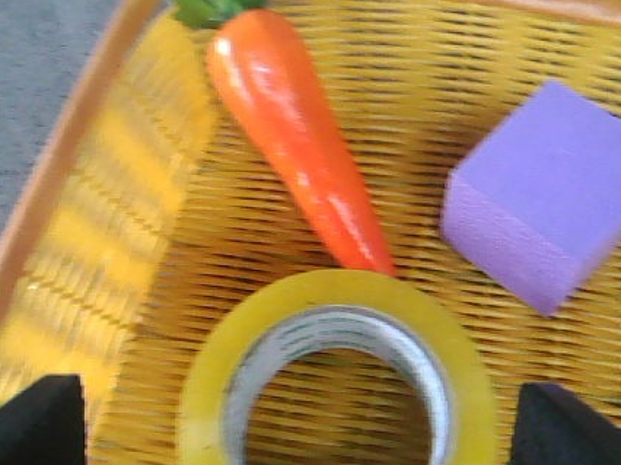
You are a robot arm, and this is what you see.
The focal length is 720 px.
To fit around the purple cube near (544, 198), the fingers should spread 6 centimetres.
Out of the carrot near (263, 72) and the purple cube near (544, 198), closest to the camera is the purple cube.
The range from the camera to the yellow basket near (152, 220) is 32 centimetres.
